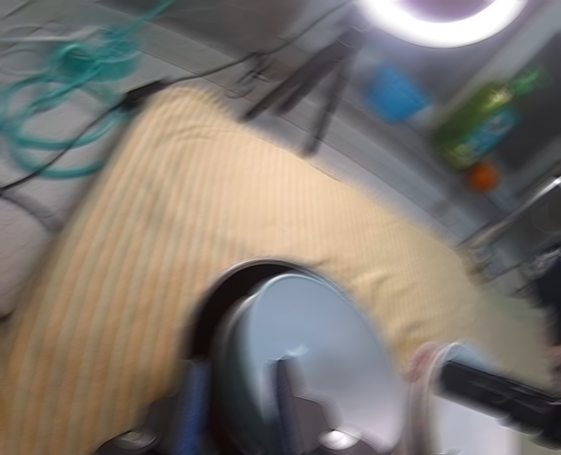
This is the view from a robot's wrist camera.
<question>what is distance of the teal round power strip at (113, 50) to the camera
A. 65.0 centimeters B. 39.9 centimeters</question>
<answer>B</answer>
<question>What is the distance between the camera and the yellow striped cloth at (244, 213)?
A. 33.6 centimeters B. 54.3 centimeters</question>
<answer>A</answer>
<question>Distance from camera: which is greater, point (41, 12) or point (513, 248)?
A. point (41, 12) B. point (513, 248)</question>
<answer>B</answer>
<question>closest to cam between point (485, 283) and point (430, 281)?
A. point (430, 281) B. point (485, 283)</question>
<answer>A</answer>
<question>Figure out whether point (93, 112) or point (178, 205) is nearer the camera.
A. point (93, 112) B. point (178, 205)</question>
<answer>B</answer>
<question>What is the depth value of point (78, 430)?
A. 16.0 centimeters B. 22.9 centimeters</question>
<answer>A</answer>
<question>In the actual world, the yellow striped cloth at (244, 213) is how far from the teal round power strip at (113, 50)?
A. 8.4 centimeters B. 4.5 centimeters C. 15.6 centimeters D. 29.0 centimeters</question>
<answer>D</answer>
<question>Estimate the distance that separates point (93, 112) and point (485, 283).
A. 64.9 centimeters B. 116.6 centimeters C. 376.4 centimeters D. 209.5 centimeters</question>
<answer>A</answer>
